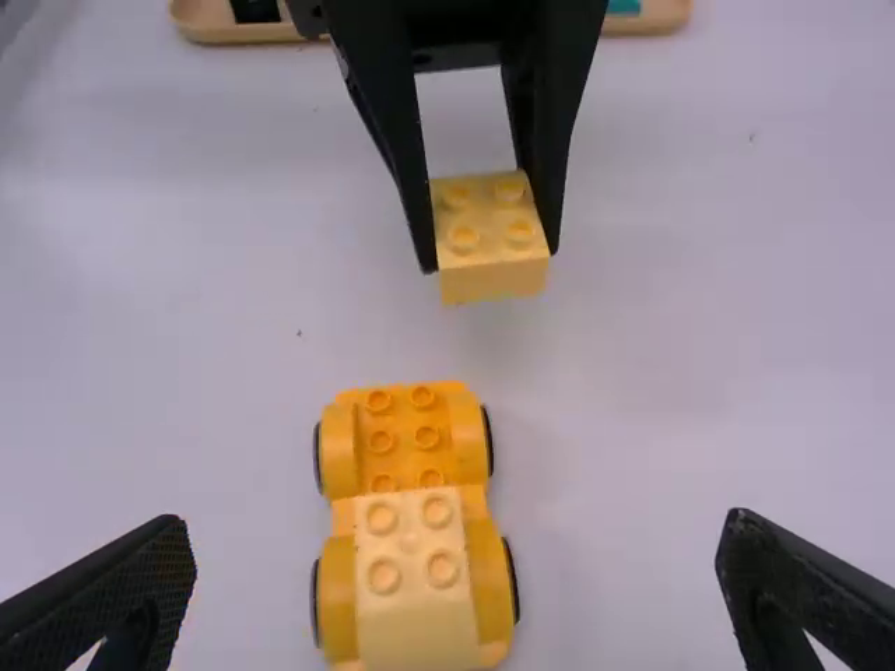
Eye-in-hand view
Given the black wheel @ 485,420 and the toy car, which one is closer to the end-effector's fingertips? the toy car
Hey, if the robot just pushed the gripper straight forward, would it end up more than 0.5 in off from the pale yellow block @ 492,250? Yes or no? yes
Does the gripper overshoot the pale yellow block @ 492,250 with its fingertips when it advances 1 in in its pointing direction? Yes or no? no
